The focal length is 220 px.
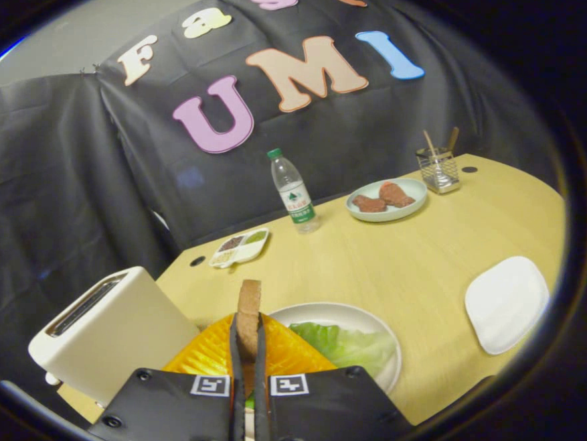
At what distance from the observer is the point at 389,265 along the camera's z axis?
1.105 feet

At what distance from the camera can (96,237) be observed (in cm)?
58.7

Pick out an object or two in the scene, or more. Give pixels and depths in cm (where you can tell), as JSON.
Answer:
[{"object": "white toaster", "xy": [111, 330], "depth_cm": 13.7}, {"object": "square white tray", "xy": [505, 303]}, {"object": "small divided dish", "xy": [239, 247], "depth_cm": 56.6}, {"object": "wooden table", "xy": [419, 263], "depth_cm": 30.8}, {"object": "round white plate", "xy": [326, 310], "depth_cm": 25.2}, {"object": "water bottle", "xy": [293, 192]}]

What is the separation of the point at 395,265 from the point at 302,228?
0.916 ft

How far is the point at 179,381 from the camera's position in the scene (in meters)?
0.050

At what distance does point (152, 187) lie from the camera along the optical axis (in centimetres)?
84.5

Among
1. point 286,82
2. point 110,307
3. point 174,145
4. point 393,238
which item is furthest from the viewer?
point 174,145

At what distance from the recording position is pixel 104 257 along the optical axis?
0.592 m

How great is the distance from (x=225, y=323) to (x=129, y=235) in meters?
0.890

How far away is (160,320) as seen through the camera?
0.687 feet

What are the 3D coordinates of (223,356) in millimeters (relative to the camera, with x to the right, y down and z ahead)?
(-29, 72, 79)

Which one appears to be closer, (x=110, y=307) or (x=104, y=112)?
(x=110, y=307)

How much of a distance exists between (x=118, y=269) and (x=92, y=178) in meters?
0.486

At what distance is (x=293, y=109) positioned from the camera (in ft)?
2.431

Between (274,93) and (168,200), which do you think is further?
(168,200)

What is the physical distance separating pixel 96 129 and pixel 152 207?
0.609 m

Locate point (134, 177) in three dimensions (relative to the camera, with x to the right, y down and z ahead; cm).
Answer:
(-74.8, -25.6, 83.4)

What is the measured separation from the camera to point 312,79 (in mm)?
673
